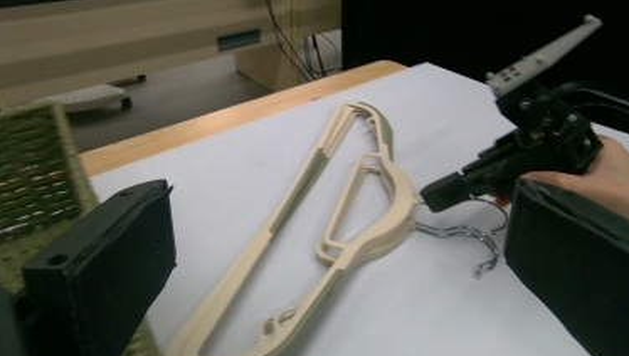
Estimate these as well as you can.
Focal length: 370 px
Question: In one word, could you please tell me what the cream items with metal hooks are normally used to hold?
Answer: Clothes

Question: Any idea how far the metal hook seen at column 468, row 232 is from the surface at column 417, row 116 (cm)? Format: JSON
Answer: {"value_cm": 23.4}

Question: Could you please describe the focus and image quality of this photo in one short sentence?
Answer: The photo is slightly soft and grainy, but the main objects are clear enough to make out.

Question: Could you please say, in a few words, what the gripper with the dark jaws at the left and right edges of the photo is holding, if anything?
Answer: Nothing; its jaws are open

